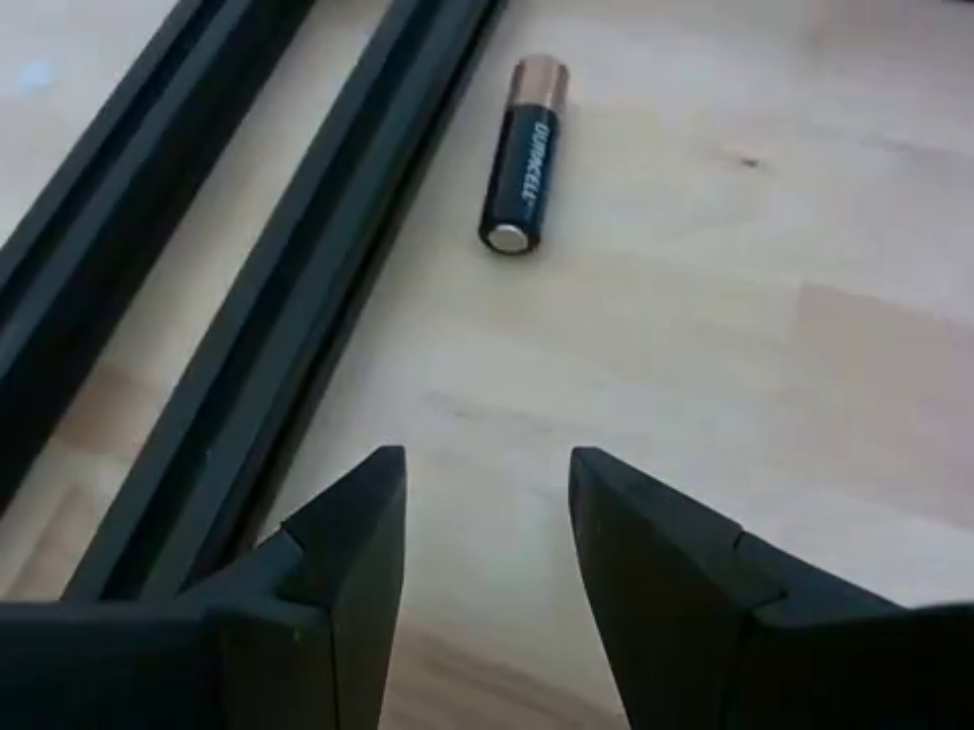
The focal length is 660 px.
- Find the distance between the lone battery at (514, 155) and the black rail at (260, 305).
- 6.6 centimeters
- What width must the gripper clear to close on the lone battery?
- 1.3 centimeters
